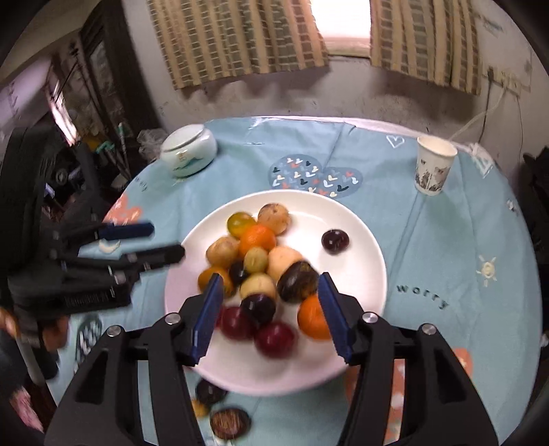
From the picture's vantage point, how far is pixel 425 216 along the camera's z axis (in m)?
0.251

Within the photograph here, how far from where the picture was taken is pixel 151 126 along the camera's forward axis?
4.192 feet

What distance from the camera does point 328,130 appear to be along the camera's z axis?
1.422 ft

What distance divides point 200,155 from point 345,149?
29.7 centimetres

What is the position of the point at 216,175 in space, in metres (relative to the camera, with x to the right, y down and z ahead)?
(-0.112, -0.101, 0.413)

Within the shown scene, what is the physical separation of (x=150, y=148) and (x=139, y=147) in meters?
0.464

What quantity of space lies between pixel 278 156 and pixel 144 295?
0.346m

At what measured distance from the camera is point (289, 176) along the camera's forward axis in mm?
366

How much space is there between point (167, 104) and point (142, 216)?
1.266 m

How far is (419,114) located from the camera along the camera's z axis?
26.33 inches

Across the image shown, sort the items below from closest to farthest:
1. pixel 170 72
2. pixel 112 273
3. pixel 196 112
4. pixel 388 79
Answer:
pixel 112 273 < pixel 388 79 < pixel 170 72 < pixel 196 112

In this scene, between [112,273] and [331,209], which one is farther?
[331,209]

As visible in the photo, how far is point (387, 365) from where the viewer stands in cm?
4.9

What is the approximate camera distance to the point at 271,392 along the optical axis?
13.7 centimetres

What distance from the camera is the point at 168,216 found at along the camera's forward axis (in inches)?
14.27

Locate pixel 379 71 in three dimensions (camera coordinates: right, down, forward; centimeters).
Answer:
(44.7, -63.7, 61.9)

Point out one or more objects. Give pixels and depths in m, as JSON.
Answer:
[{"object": "paper cup", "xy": [434, 164], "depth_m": 0.235}, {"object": "dark plum", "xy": [258, 306], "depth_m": 0.175}, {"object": "white plate", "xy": [360, 260], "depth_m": 0.222}]

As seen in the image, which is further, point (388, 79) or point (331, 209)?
point (388, 79)
